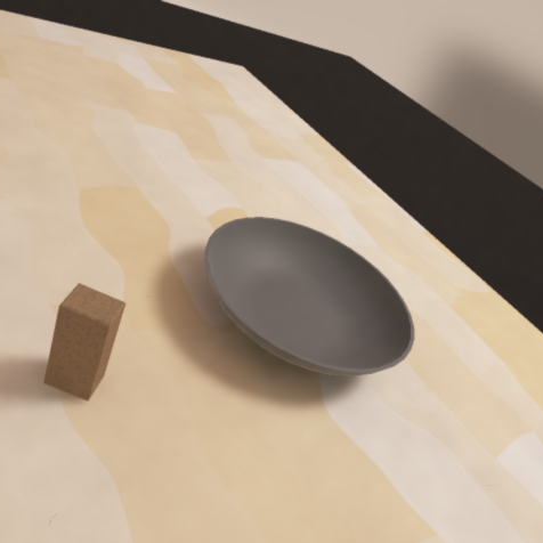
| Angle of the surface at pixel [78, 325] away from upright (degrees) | 0 |
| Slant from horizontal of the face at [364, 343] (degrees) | 31 |
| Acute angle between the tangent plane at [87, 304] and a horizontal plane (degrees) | 0 |
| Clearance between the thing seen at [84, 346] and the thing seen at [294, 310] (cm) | 7.7 |
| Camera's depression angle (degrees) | 33 |
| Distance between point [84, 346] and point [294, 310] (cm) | 18.8 |
